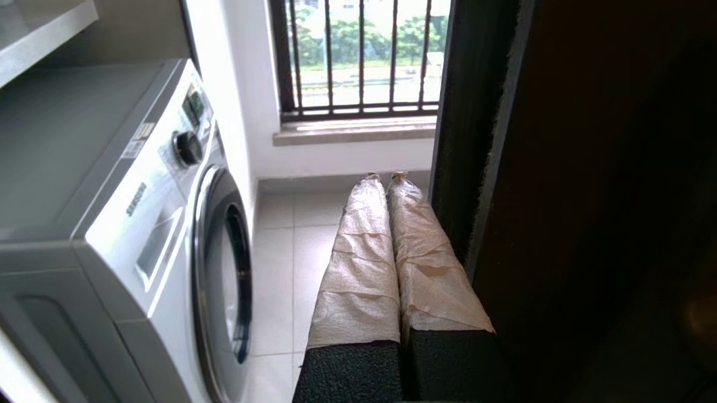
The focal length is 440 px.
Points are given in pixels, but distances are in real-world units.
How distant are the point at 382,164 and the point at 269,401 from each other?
1013mm

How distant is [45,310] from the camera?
1.694ft

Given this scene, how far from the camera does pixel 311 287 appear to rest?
5.046 ft

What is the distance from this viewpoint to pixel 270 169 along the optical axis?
1786 mm

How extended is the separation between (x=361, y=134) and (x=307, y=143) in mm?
216

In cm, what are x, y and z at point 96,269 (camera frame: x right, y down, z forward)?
(-31.1, 8.1, 51.1)

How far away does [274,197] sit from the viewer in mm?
1866

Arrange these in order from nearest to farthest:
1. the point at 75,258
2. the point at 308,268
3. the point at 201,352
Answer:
the point at 75,258 < the point at 201,352 < the point at 308,268

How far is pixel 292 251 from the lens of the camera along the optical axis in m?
1.679

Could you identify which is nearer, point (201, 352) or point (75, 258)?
point (75, 258)

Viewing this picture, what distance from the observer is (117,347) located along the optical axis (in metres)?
0.561

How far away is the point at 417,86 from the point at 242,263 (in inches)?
41.98

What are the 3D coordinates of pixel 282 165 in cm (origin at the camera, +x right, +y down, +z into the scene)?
(-30.7, -14.2, 177.9)

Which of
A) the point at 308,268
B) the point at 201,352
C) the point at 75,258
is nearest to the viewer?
the point at 75,258

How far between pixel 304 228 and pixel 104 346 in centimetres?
123.4

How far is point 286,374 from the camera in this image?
1268 mm

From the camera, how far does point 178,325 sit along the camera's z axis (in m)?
0.634

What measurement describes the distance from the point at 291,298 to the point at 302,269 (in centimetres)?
13.6

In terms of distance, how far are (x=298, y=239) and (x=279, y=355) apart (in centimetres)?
51.8

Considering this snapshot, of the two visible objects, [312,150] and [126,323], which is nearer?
[126,323]

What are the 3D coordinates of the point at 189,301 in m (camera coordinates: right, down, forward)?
(-0.270, 0.160, 0.690)

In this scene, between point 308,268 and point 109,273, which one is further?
point 308,268

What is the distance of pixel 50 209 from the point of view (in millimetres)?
557
